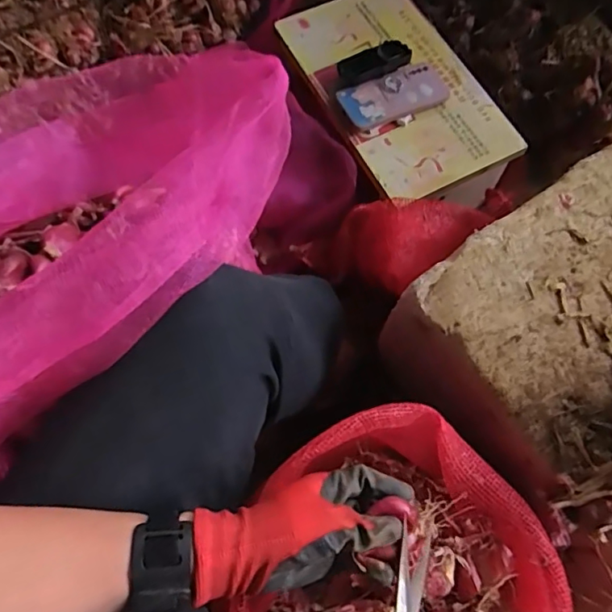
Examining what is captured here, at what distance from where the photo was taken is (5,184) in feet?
1.385

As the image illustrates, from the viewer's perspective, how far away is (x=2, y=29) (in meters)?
0.788

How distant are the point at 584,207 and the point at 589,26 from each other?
0.605 metres

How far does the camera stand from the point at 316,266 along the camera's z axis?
32.32 inches

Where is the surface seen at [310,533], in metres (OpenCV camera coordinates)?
(0.003, 0.153, 0.347)

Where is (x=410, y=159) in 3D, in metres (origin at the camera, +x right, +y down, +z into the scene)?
(0.155, -0.217, 0.791)

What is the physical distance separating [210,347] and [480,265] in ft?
1.127

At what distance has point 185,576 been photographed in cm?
32.4

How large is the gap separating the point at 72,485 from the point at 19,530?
4.4 cm

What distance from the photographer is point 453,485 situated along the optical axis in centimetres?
47.8

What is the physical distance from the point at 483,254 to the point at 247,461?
1.139 ft

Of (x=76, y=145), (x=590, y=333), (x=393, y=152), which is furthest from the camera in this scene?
(x=393, y=152)

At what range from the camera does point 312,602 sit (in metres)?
0.472

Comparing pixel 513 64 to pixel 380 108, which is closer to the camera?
pixel 380 108

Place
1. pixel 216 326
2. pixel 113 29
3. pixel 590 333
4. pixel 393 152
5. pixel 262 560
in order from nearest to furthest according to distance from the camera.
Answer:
pixel 262 560, pixel 216 326, pixel 590 333, pixel 393 152, pixel 113 29

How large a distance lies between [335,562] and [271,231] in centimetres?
56.1

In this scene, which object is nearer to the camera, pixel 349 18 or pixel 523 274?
pixel 523 274

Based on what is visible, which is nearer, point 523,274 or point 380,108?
point 523,274

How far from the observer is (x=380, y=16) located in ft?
3.009

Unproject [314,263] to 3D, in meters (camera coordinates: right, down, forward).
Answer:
(0.014, -0.065, 0.821)

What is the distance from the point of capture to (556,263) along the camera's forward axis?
57.9cm

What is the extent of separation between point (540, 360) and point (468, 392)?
8.2 cm

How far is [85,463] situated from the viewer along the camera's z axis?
35.6 cm
